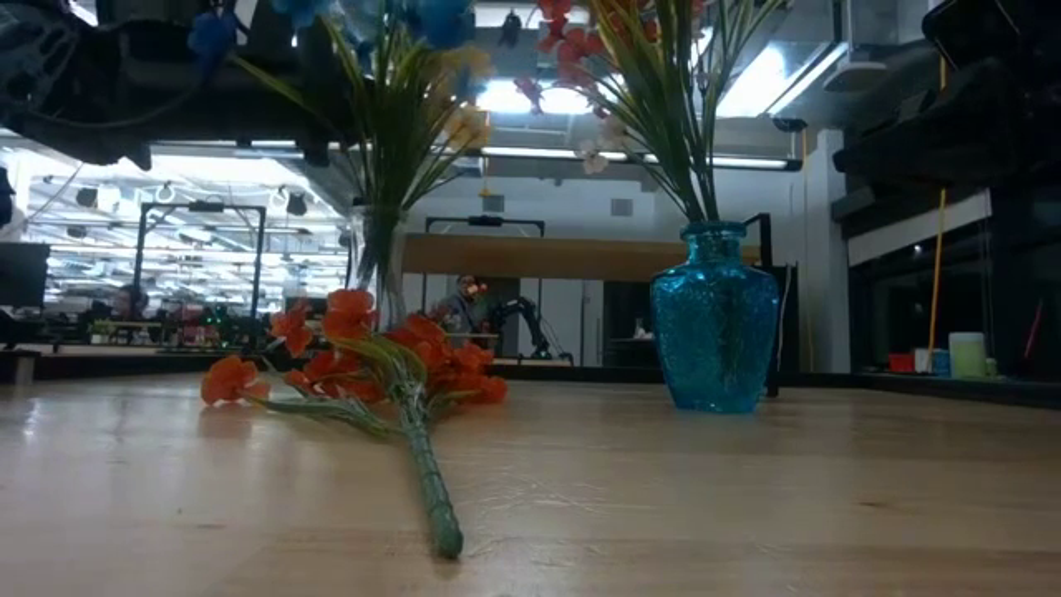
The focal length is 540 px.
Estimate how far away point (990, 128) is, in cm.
27.9
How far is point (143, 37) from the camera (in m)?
0.37
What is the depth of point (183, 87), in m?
0.36
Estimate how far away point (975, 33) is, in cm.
30.7
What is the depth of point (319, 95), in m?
0.34
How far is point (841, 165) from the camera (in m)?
0.30
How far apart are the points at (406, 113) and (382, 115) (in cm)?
2.2
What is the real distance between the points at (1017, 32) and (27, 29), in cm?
61.1
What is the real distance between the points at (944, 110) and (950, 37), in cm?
7.2
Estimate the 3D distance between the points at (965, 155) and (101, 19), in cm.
55.4
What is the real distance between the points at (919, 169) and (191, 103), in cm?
45.3
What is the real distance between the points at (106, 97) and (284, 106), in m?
0.12
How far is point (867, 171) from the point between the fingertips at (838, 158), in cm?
2.0
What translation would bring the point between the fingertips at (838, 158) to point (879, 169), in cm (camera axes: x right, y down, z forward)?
2.0, 0.8, -0.5
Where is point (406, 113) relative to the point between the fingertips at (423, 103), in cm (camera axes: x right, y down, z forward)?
-1.1, 1.3, -1.5
